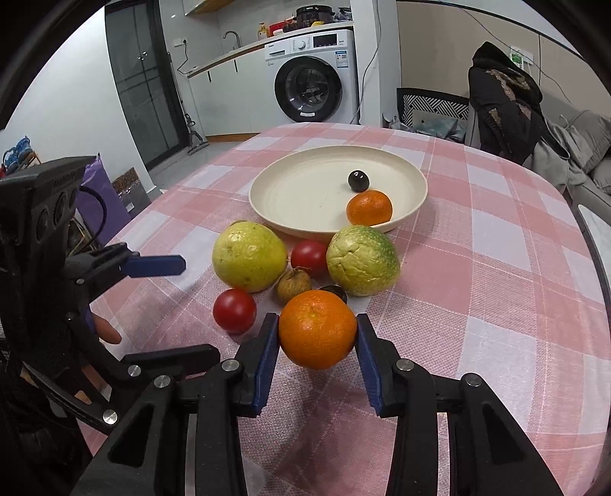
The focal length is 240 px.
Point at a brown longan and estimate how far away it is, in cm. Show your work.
Location: (294, 286)
Opposite edges: (276, 293), (308, 274)
Apparent span = √((308 − 276)² + (293 − 274)²) = 37 px
Actual span ≈ 2.6 cm
Distance from the camera = focal length × actual span / apparent span = 240 × 2.6 / 37 = 16.9 cm
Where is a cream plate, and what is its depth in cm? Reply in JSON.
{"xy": [306, 191], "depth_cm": 27.0}
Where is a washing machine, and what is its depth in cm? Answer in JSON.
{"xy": [309, 76], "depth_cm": 122.7}
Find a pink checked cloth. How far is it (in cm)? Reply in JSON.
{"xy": [497, 290], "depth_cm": 15.3}
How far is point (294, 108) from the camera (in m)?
1.25
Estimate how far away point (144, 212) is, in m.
0.32
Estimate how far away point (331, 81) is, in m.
1.02
